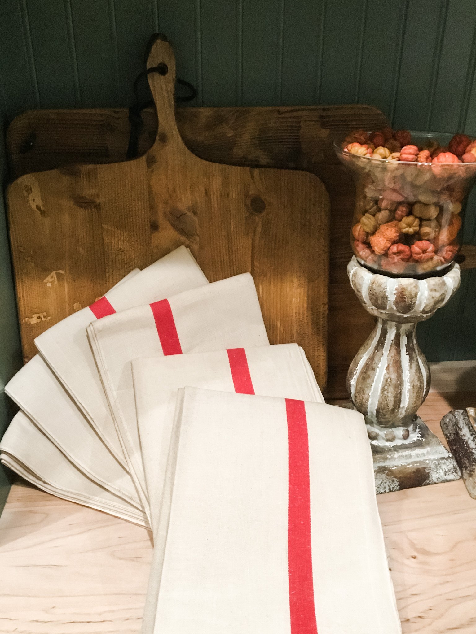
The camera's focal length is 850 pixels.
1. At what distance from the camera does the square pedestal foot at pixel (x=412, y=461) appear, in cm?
96 cm.
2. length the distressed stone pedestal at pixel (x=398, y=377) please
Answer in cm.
23 cm.
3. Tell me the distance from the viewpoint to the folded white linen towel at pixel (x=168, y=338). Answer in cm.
94 cm.
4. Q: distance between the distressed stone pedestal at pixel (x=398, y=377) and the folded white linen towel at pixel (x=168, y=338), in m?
0.26 m.
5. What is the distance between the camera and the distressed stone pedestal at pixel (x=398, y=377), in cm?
93 cm.
